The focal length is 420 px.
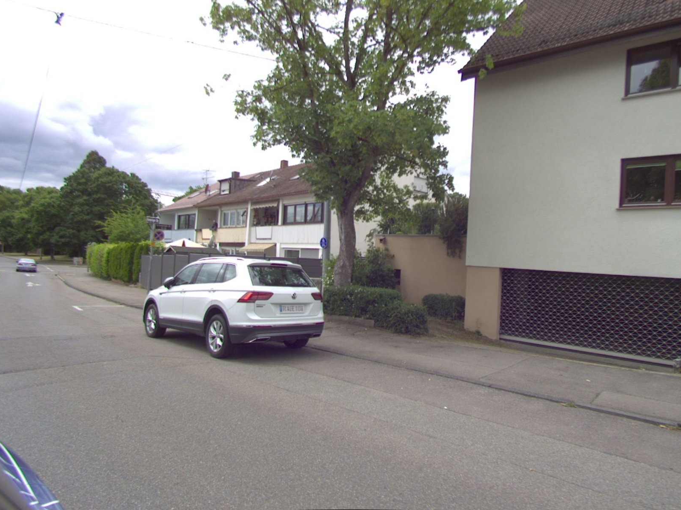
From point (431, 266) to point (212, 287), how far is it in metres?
9.71

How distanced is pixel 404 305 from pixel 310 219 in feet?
51.2

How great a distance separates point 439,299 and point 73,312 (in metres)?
10.7

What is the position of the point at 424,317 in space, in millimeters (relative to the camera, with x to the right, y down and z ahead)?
(1999, 1424, 9938)

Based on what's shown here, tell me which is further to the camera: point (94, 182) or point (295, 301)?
point (94, 182)

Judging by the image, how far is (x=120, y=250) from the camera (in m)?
27.9

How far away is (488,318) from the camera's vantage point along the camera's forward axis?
12.5 meters

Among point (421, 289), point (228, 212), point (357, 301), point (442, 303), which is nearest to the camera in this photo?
point (357, 301)

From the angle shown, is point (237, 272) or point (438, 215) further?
point (438, 215)

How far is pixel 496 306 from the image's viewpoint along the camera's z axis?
12.4 m

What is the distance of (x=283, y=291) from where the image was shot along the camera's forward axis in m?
6.92

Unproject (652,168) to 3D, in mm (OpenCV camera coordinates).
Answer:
(9921, -2670, 13206)

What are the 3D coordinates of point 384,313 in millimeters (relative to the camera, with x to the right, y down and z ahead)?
(1039, 1353, 10049)

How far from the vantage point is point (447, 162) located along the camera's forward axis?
11.7 metres

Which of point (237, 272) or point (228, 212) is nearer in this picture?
point (237, 272)

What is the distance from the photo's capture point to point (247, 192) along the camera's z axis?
30326 mm

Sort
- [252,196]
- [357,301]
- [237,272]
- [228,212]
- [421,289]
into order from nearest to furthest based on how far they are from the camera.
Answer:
[237,272] → [357,301] → [421,289] → [252,196] → [228,212]

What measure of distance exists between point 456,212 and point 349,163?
5772 millimetres

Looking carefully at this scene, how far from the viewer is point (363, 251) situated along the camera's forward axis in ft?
81.9

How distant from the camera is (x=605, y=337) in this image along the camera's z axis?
12.9 metres

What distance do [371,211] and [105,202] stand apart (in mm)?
72805

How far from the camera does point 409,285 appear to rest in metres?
15.8

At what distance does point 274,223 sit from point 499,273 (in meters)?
17.5
